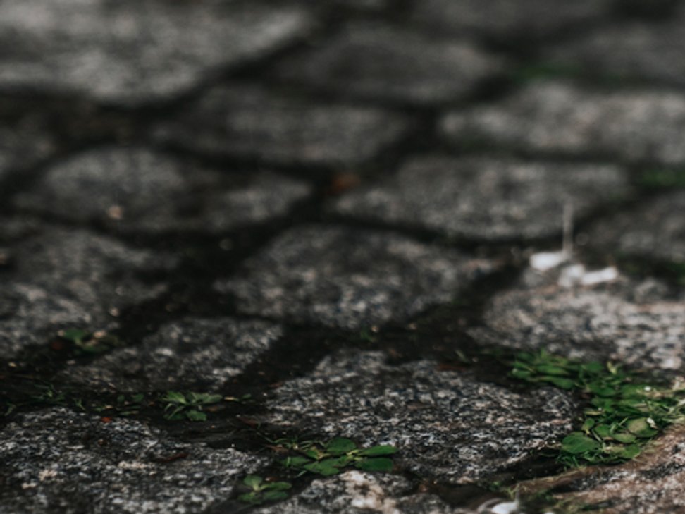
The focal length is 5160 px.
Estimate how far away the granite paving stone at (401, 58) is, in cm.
205.8
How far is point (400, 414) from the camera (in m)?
1.759
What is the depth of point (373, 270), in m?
1.841
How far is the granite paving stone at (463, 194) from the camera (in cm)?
191.3
